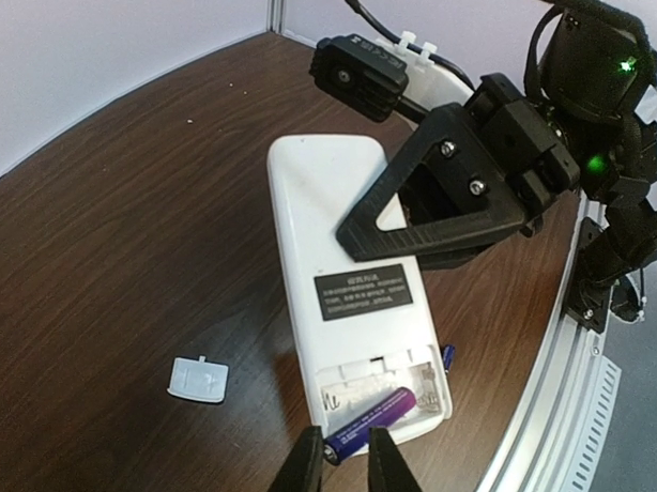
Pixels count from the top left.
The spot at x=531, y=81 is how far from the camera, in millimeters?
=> It's 174 millimeters away.
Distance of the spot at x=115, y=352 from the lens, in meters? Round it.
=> 0.28 meters.
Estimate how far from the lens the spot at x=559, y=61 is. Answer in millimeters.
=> Somewhere near 153 millimeters.
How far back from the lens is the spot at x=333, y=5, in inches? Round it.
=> About 25 inches from the camera.
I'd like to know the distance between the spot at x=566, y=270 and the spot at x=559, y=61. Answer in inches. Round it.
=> Just about 13 inches.
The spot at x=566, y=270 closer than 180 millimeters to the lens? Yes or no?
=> No
